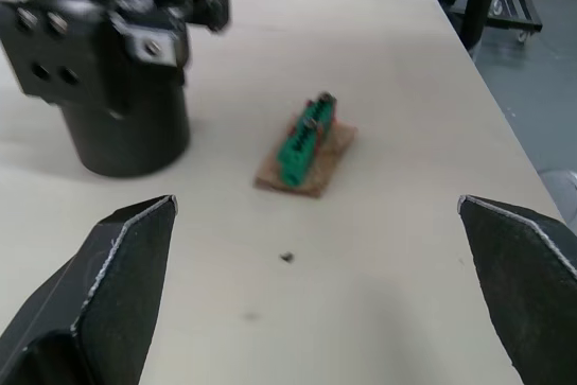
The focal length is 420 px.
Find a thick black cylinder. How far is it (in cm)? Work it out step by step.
Position in the image: (134, 142)
Edges: (74, 145), (184, 103)
Size in pixels = √((184 − 74)² + (145 − 103)²) = 118 px
Physical size ≈ 4.4 cm
Depth = focal length × physical size / size in pixels = 420 × 4.4 / 118 = 15.7 cm
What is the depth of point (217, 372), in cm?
10.9
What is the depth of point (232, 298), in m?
0.13
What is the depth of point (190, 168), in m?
0.17
